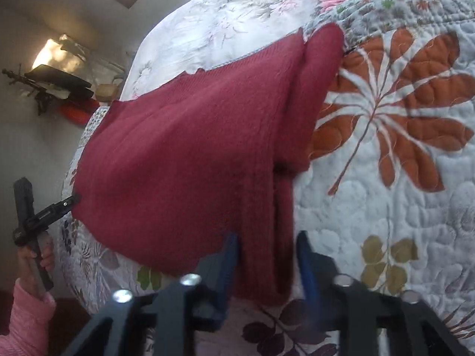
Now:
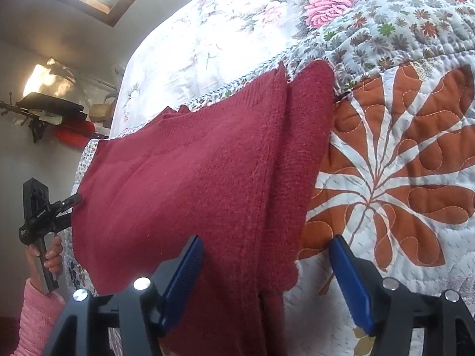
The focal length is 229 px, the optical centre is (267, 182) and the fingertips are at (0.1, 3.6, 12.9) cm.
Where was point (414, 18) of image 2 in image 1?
out of view
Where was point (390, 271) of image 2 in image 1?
[394, 190]
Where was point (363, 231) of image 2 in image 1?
[368, 142]
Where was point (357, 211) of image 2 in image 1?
[362, 121]
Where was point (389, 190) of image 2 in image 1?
[389, 115]
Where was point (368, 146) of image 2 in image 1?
[370, 76]
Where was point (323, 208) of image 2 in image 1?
[332, 116]
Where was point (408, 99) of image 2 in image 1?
[403, 49]
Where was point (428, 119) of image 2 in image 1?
[420, 66]
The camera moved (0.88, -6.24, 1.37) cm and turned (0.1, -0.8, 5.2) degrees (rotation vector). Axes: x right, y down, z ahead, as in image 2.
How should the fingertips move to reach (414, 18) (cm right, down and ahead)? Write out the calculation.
In image 1: out of view, so can't triangulate
Depth ≈ 11.4 cm
Right of the camera ≈ 11.5 cm
Down from the camera ≈ -12.8 cm
From the fingertips = (right, down, depth) - fingertips = (11.5, -12.8, 11.4) - (0.1, 3.6, 12.9) = (11.4, -16.4, -1.5) cm
Between the fingers? no
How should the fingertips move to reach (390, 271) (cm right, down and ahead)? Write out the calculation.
In image 1: (394, 190)
Lens distortion: too large to triangulate
Depth ≈ 12.9 cm
Right of the camera ≈ 8.3 cm
Down from the camera ≈ 6.0 cm
From the fingertips = (right, down, depth) - fingertips = (8.3, 6.0, 12.9) - (0.1, 3.6, 12.9) = (8.2, 2.4, 0.0) cm
Between the fingers? no
